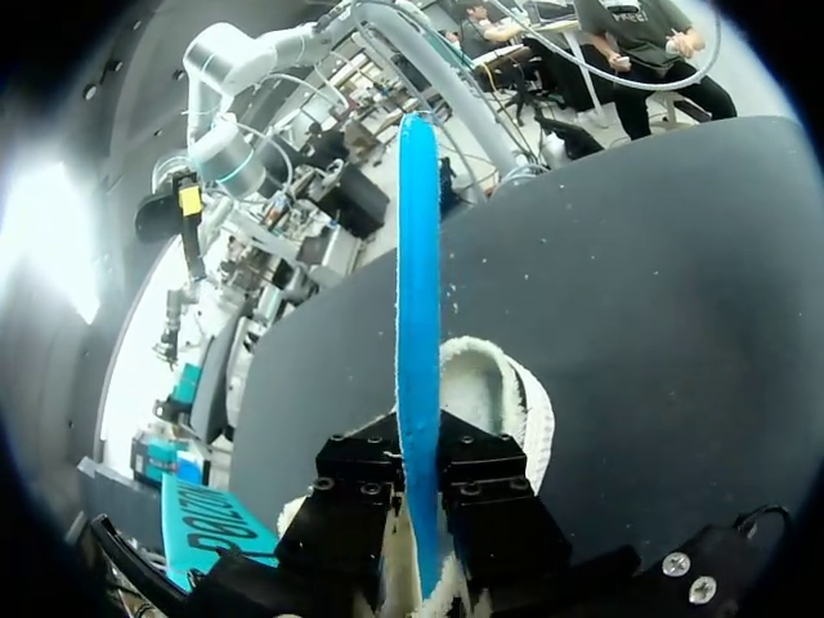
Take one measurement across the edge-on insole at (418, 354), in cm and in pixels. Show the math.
Actual size ≈ 1.2 cm
Opposite edges: (395, 354), (438, 354)
Size in the image = 438 − 395 = 43 px
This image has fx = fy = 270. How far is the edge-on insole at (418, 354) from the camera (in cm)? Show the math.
Depth = focal length × actual size / size in the image = 270 × 1.2 / 43 = 7.5 cm
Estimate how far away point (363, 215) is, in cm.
203.4
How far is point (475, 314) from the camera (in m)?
0.204
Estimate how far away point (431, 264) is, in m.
0.072
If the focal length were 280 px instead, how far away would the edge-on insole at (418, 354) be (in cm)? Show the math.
Depth = focal length × actual size / size in the image = 280 × 1.2 / 43 = 7.8 cm
